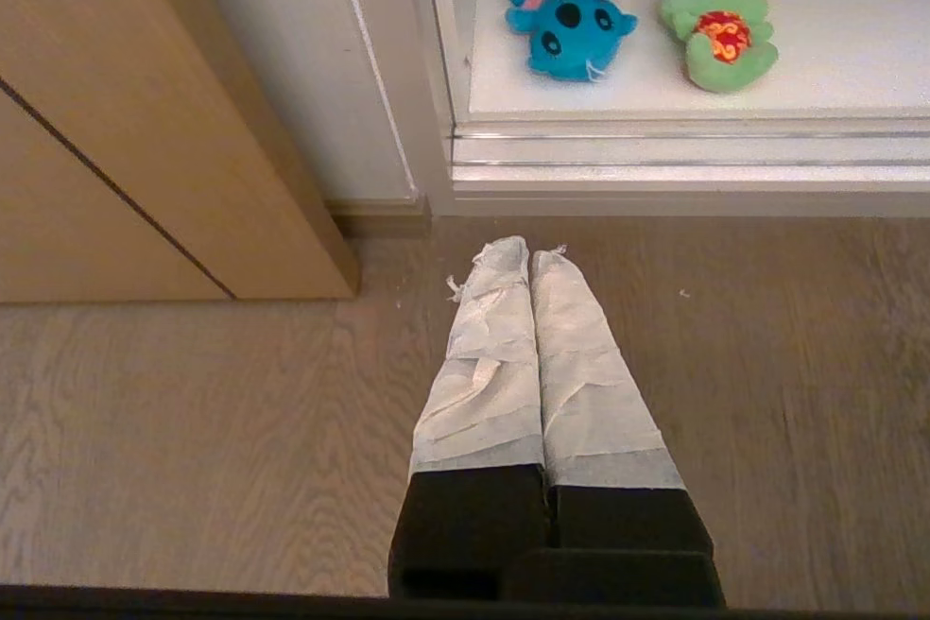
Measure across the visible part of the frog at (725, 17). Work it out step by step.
True span ≈ 11.8 cm
Edge pixels: (678, 38), (765, 0)
Span in pixels = √((765 - 678)² + (38 - 0)²) = 95 px
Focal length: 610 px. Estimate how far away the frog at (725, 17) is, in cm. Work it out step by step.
Distance from the camera = focal length × true span / span in pixels = 610 × 11.8 / 95 = 75.8 cm
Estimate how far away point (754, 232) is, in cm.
81.9
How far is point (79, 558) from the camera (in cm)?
72.5
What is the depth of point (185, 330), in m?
0.833
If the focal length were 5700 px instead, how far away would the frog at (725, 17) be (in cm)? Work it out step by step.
Distance from the camera = focal length × true span / span in pixels = 5700 × 11.8 / 95 = 708.0 cm
